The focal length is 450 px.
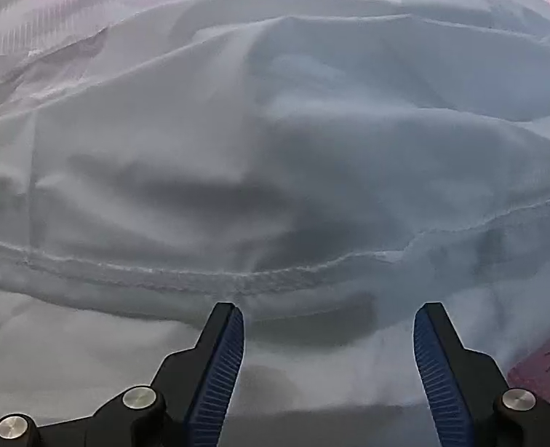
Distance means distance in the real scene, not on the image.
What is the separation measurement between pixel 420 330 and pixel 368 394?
0.029 metres

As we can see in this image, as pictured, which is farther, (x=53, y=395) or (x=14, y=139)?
(x=14, y=139)

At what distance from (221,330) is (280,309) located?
0.034 metres

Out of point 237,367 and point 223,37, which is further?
point 223,37

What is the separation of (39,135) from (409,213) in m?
0.146

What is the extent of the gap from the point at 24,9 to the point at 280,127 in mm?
236

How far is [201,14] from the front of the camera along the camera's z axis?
0.185 metres

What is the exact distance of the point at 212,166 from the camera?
0.471 feet

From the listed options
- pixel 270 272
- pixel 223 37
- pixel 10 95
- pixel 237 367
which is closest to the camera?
pixel 237 367

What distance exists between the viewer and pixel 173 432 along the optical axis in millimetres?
74

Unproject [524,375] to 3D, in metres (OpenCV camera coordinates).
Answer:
(0.093, 0.060, 0.146)

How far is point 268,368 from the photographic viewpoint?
0.129m

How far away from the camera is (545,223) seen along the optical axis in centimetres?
14.3

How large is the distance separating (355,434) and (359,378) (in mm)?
17

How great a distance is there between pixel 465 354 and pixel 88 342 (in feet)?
0.358

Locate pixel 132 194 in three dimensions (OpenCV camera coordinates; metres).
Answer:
(-0.049, -0.010, 0.149)

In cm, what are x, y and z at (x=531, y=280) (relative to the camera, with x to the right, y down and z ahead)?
(9.2, 2.2, 14.3)

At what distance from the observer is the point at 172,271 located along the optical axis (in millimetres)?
139

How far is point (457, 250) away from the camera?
14.0 centimetres

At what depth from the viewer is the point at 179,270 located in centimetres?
13.9

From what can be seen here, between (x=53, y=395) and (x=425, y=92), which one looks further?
(x=425, y=92)

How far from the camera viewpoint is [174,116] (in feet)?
0.506

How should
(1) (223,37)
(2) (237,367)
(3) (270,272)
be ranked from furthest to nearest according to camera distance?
(1) (223,37) > (3) (270,272) > (2) (237,367)
